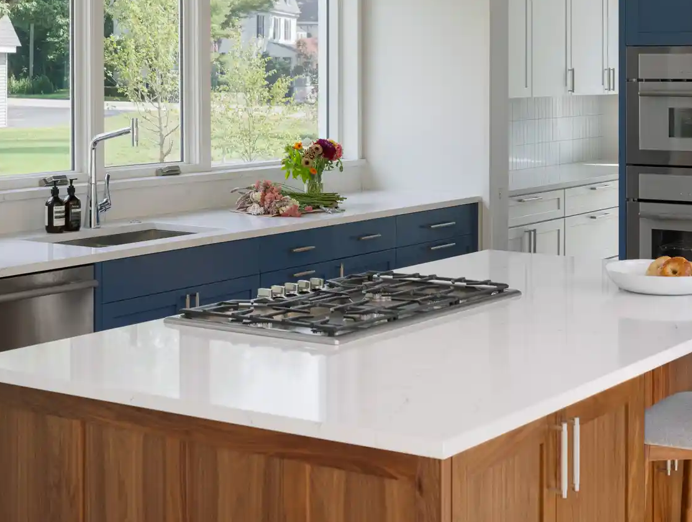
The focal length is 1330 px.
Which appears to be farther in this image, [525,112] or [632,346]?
[525,112]

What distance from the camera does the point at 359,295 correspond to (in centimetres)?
361

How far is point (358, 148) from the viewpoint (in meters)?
6.94

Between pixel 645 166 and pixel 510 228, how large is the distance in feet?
3.60

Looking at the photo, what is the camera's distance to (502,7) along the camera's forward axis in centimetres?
657

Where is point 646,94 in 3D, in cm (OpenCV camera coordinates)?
(131, -72, 577)

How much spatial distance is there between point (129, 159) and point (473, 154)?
5.84 ft

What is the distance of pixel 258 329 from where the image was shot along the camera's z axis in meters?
3.19

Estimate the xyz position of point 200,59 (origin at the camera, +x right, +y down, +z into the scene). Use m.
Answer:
(-0.66, -0.91, 6.01)

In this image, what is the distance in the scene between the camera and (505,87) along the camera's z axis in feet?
21.8

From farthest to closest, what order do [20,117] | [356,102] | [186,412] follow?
[356,102]
[20,117]
[186,412]

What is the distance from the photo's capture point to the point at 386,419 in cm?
240

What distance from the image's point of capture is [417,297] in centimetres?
361

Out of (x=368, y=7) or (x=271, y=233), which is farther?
(x=368, y=7)

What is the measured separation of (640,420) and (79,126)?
3.04 meters

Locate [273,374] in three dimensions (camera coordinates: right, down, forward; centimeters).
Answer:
(-15, 23, 276)

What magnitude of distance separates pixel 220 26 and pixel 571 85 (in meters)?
2.19

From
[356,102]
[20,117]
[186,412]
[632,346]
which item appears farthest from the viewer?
[356,102]

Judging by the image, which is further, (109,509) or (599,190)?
(599,190)

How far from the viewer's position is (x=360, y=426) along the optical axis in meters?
2.37

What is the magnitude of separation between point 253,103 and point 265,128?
0.15 meters

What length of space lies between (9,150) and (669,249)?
2.83 meters

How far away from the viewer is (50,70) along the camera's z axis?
5.37m
